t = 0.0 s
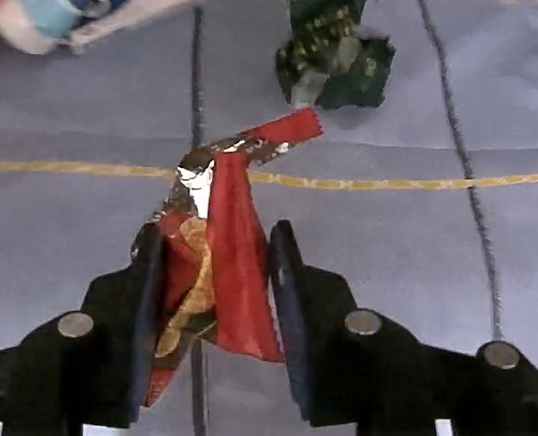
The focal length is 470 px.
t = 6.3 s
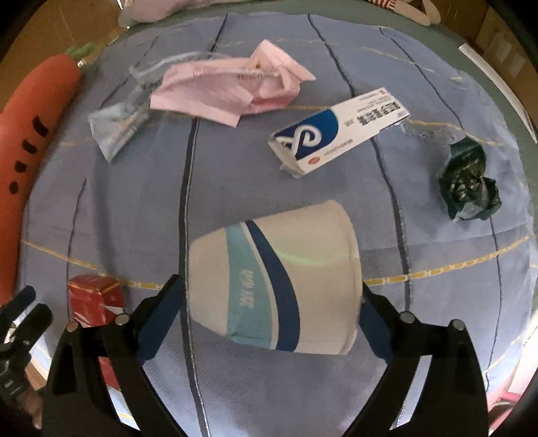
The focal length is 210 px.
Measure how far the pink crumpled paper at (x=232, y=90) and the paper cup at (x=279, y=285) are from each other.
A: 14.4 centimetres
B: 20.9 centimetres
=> A: 14.4 centimetres
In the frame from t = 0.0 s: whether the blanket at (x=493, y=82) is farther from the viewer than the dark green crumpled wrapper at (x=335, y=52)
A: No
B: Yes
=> B: Yes
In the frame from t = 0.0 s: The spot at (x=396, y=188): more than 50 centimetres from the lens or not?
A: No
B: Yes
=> A: No
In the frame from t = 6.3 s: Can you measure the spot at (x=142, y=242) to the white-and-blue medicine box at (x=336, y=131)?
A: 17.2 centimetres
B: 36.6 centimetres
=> A: 17.2 centimetres
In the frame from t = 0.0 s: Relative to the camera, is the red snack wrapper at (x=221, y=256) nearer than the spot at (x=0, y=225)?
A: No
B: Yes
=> B: Yes
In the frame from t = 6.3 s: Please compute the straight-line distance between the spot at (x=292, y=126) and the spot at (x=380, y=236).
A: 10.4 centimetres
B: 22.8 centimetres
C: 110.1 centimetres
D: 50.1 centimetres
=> A: 10.4 centimetres
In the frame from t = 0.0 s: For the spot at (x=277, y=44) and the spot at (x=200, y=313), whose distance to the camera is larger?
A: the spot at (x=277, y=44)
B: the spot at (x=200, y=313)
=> A: the spot at (x=277, y=44)
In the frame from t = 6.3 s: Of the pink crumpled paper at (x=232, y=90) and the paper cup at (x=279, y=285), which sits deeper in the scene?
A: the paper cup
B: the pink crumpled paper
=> B: the pink crumpled paper
